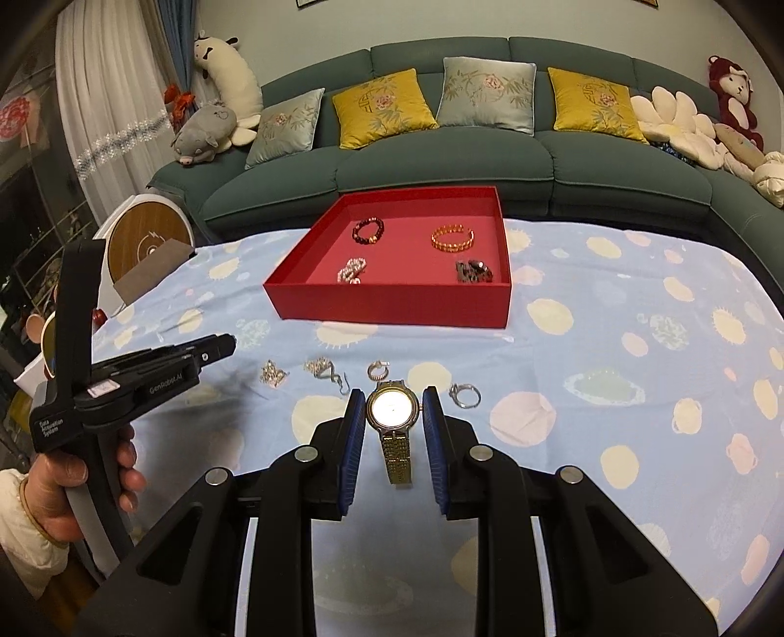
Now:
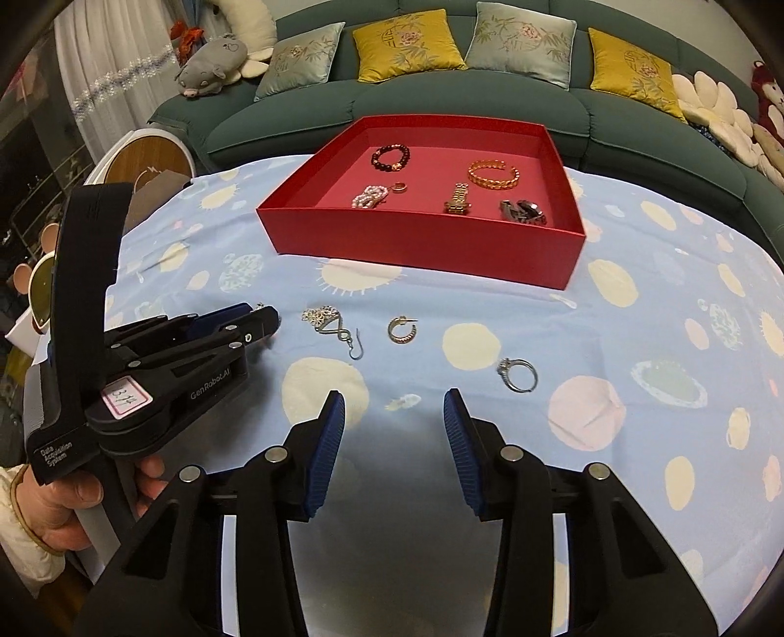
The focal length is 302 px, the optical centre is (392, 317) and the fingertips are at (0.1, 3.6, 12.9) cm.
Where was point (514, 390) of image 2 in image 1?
[461, 407]
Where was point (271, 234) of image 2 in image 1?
[275, 304]
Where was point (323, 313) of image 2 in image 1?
[319, 364]
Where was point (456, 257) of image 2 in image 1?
[419, 313]
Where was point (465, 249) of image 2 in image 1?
[426, 306]
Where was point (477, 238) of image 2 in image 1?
[434, 297]
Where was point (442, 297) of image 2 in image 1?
[407, 344]
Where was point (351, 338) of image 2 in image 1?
[341, 380]
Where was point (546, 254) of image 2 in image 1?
[487, 304]
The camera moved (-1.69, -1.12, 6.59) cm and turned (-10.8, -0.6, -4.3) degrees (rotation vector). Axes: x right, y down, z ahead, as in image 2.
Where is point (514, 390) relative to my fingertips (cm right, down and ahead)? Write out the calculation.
Match in image 1: (461, 407)
Lens distortion: too large to triangulate
Estimated depth ≈ 15.1 cm
Right of the camera ≈ 6.6 cm
Down from the camera ≈ 4.0 cm
Offset = (right, down, depth) - fingertips = (6.6, 4.0, 15.1) - (0.1, 3.6, 12.9) = (6.5, 0.4, 2.2) cm
Would the fingertips close on that exact spot? no
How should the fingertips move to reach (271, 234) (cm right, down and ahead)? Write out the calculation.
Match in image 1: (275, 304)
Lens distortion: small
Without the rotation = (275, 304) rotated by (10.8, 0.6, 4.3) degrees = (279, 237)
Parallax in x = 279 - 271 = 8 px, too small to triangulate
Estimated depth ≈ 23.3 cm
Right of the camera ≈ -10.2 cm
Down from the camera ≈ -7.0 cm
Offset = (right, down, depth) - fingertips = (-10.2, -7.0, 23.3) - (0.1, 3.6, 12.9) = (-10.3, -10.6, 10.4) cm
Would the fingertips close on that exact spot? no
